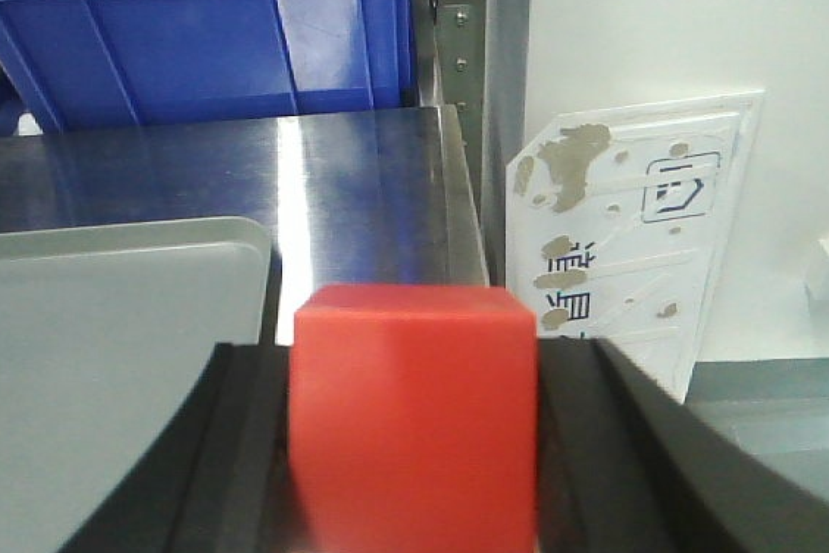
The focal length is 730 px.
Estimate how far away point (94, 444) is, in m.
0.373
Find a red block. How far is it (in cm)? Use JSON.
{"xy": [413, 421], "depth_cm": 9.5}
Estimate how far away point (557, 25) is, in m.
0.803
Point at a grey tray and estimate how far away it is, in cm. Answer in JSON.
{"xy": [88, 352], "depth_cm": 42.7}
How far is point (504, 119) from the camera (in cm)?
87.1
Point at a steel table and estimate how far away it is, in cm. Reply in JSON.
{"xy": [353, 180], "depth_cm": 53.9}
